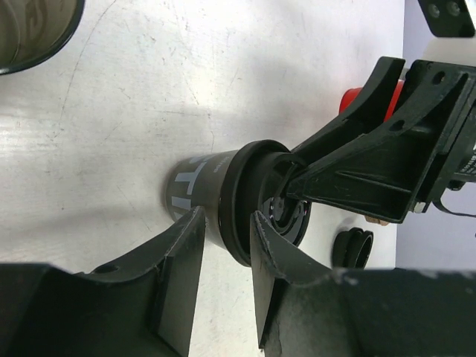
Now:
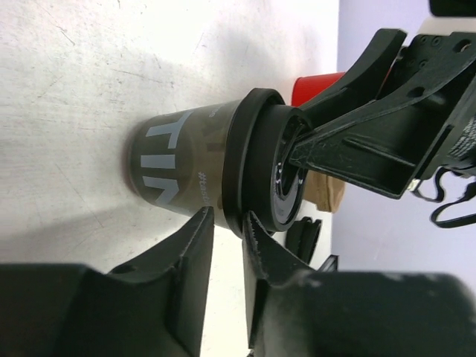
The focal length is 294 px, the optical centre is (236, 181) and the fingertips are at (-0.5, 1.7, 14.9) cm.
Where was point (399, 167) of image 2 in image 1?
[396, 194]
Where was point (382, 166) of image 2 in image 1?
[382, 193]
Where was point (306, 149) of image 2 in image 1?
[300, 184]
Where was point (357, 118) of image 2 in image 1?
[344, 154]
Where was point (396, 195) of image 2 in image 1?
[397, 220]
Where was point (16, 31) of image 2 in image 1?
[92, 96]
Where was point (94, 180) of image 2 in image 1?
[144, 195]
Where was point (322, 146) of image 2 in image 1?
[315, 180]
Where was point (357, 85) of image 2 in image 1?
[359, 115]
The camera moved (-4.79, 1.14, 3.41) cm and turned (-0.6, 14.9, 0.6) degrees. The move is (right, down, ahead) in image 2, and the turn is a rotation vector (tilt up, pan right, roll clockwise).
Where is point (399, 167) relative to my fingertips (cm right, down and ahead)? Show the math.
Same point in image 1: (396, 194)
Lens distortion: small
With the camera's turn undone = (396, 194) rotated by (0.6, -14.9, -0.6) degrees = (307, 189)
Parallax in x = 307 − 399 = -92 px
Pixels from centre = 307 − 236 = 71 px
Depth = (focal length × move right − pixels from centre × move ahead) ÷ parallax = (294 × (-4.79) − 71 × 3.41) ÷ (-92) = (-1408.26 − 242.11) ÷ (-92) = -1650.37 ÷ (-92) = 17.9 cm
Right of the camera = (x − centre x) × depth ÷ focal length = (399 − 236) × 17.9 ÷ 294 = 9.9 cm
Down from the camera = (y − centre y) × depth ÷ focal length = (167 − 181) × 17.9 ÷ 294 = -0.9 cm
Offset = (right, down, depth) − fingertips = (9.9, -0.9, 17.9) − (-0.5, 1.7, 14.9) = (10.4, -2.6, 3.0) cm
Between the fingers? no
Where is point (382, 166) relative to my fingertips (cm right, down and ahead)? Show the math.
Same point in image 1: (382, 193)
Lens distortion: small
With the camera's turn undone = (382, 193) rotated by (0.6, -14.9, -0.6) degrees = (296, 188)
Parallax in x = 296 − 382 = -86 px
Pixels from centre = 296 − 236 = 60 px
Depth = (focal length × move right − pixels from centre × move ahead) ÷ parallax = (294 × (-4.79) − 60 × 3.41) ÷ (-86) = (-1408.26 − 204.6) ÷ (-86) = -1612.86 ÷ (-86) = 18.8 cm
Right of the camera ≈ 9.5 cm
Down from the camera ≈ -1.0 cm
Offset = (right, down, depth) − fingertips = (9.5, -1.0, 18.8) − (-0.5, 1.7, 14.9) = (10.0, -2.7, 3.9) cm
Between the fingers? no
